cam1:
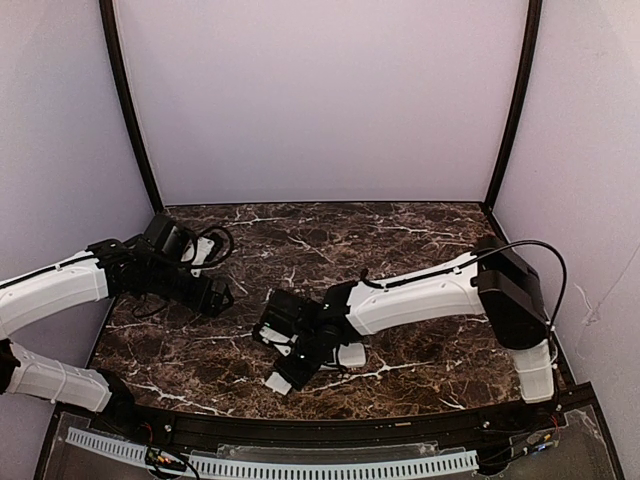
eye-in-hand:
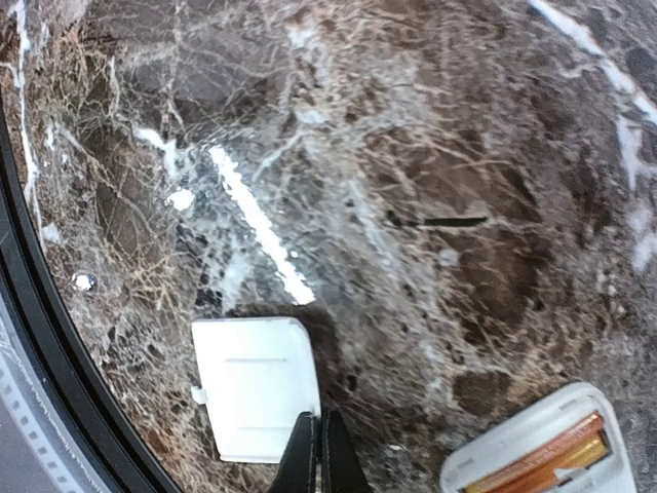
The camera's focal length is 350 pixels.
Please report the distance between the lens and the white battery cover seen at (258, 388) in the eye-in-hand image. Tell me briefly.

About 0.094m.

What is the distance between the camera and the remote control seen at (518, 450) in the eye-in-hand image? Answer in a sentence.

The remote control seen at (518, 450) in the eye-in-hand image sits about 0.073m away.

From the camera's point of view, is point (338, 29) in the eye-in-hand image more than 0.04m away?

yes

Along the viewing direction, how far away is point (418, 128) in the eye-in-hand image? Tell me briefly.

Close to 0.085m.

